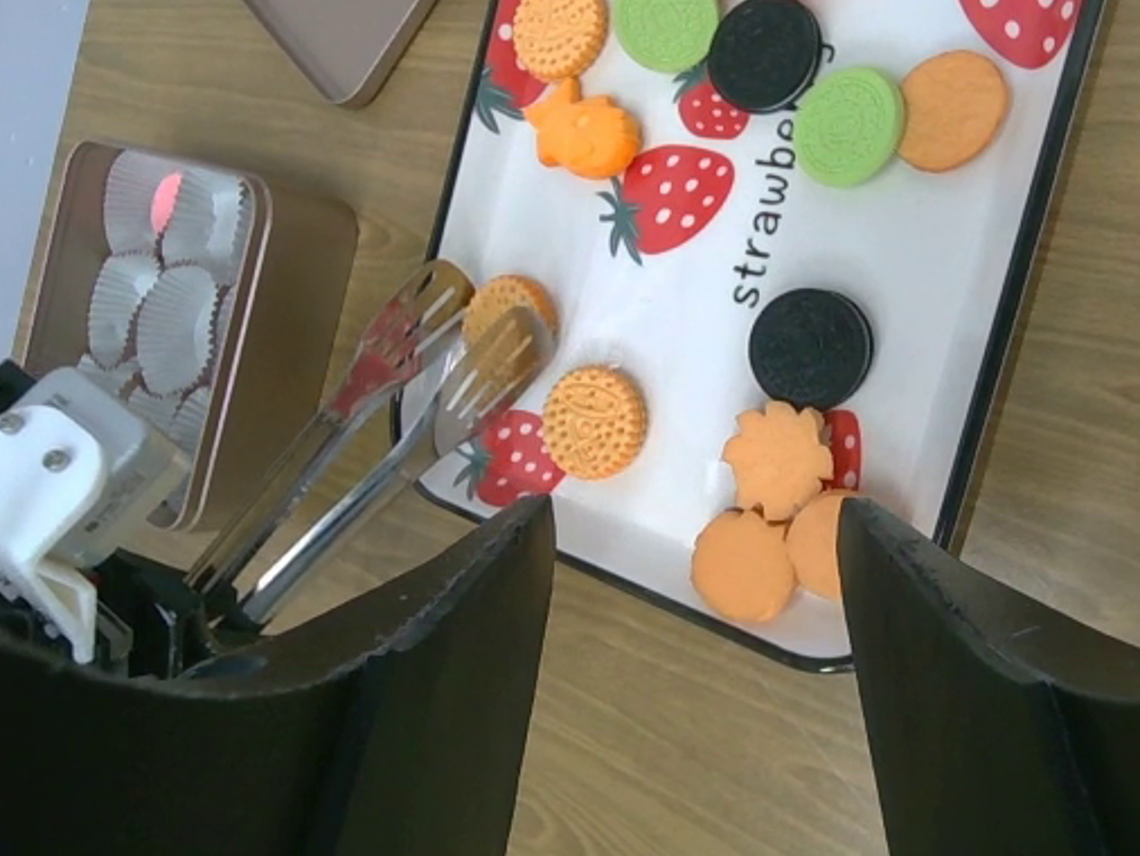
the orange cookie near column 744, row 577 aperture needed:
3.8 cm
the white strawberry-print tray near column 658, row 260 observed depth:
37.2 cm
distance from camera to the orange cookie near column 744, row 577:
32.6 cm
